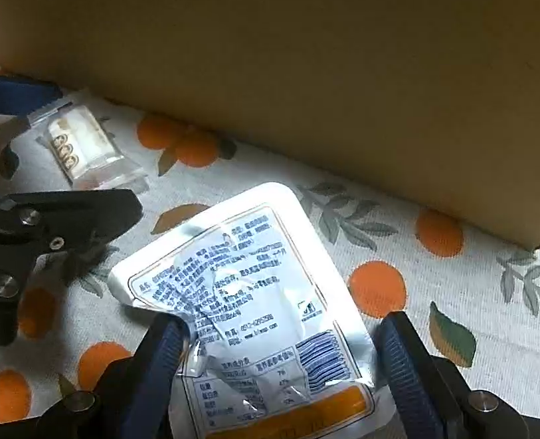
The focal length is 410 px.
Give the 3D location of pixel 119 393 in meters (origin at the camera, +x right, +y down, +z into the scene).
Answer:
(-0.033, 0.038, 0.079)

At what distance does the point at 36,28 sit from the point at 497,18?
7.24 inches

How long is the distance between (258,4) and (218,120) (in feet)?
0.209

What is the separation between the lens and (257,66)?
0.121 metres

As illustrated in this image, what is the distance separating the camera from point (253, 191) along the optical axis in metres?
0.134

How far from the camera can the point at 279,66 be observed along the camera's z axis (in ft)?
0.384

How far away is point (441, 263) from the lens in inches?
5.31

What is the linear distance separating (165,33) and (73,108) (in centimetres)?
8.0

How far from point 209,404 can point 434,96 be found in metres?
0.106

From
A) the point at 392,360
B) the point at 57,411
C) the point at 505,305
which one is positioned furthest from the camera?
the point at 505,305

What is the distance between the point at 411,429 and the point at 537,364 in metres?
0.067

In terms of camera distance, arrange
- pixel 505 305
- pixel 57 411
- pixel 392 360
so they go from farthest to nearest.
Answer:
pixel 505 305 > pixel 392 360 > pixel 57 411

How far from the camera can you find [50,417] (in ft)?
0.219

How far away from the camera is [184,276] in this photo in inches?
4.74

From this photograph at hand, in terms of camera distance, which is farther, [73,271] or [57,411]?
[73,271]

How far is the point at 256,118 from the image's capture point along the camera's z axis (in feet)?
0.476

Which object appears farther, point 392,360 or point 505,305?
point 505,305

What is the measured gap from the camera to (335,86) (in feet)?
0.373

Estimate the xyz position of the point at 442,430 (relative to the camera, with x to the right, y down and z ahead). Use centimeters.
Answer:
(3.3, 4.0, 6.6)

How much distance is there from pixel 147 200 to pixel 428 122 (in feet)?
0.346

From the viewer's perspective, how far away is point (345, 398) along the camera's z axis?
11.0 cm

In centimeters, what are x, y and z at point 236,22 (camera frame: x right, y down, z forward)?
(-1.0, -5.6, 10.8)

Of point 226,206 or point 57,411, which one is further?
point 226,206
